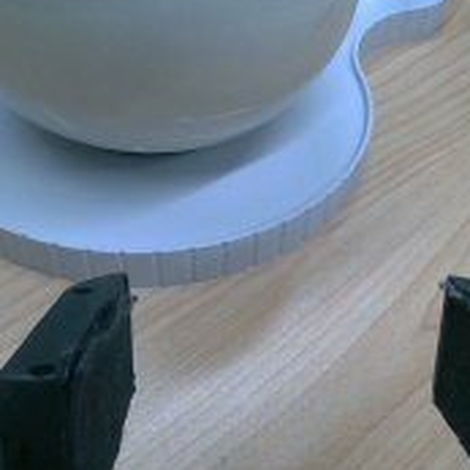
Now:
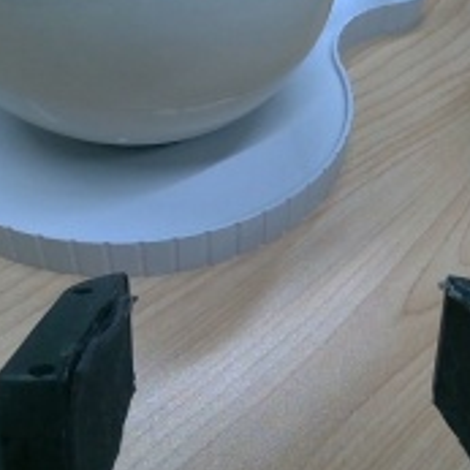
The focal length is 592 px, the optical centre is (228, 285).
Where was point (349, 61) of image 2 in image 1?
[369, 67]
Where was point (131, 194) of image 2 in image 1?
[147, 202]
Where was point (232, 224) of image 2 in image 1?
[249, 234]
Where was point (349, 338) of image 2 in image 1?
[367, 353]
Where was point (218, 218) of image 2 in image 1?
[235, 228]
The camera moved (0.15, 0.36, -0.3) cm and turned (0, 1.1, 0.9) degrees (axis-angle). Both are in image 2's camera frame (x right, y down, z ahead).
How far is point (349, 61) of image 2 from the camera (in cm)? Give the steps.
Match in image 1: (369, 67)
Lens distortion: small
With the camera's turn undone = (369, 67) rotated by (0, -1.1, -0.9) degrees = (354, 66)
Shift in x = 354 - 349 = 5 px, too small to triangulate
Depth ≈ 26.7 cm
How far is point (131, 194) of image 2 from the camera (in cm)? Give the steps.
Match in image 1: (147, 202)
Lens distortion: small
With the camera's turn undone = (147, 202) rotated by (0, -1.1, -0.9) degrees = (134, 203)
Shift in y = 203 - 194 = 9 px, too small to triangulate
Depth ≈ 19.1 cm
